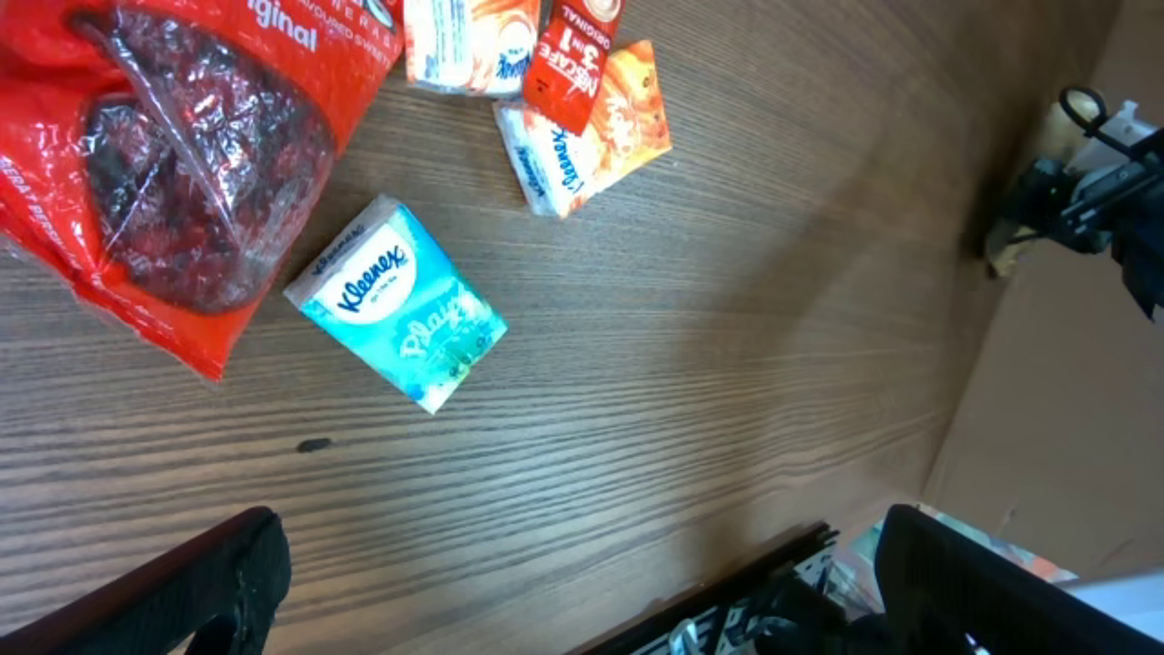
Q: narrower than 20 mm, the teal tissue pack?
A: no
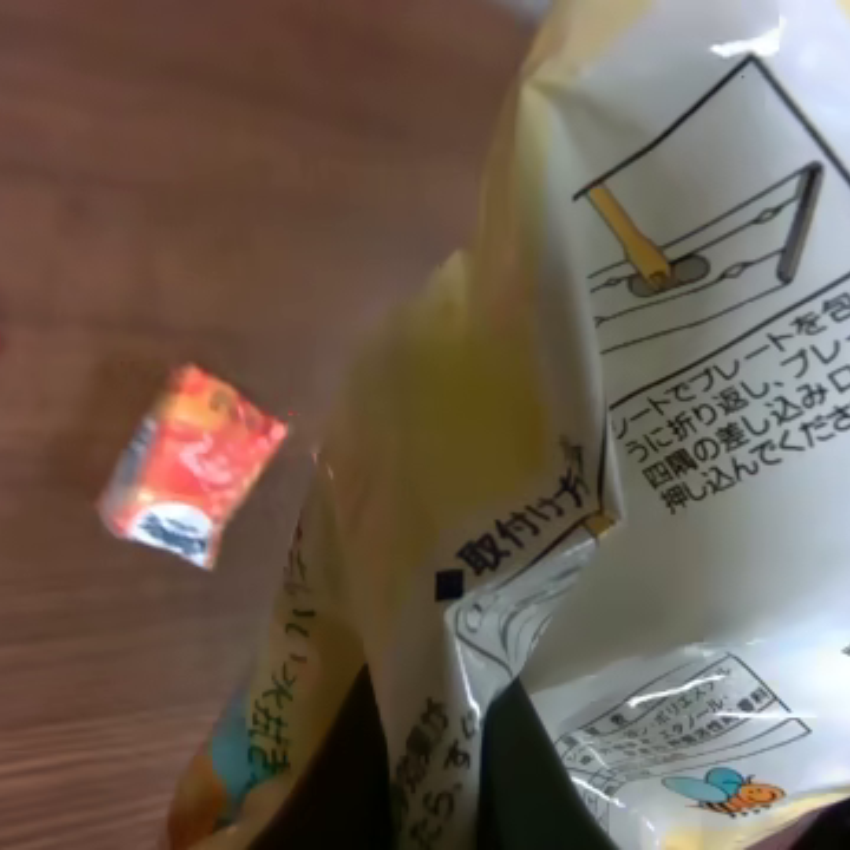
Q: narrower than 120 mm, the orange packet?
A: yes
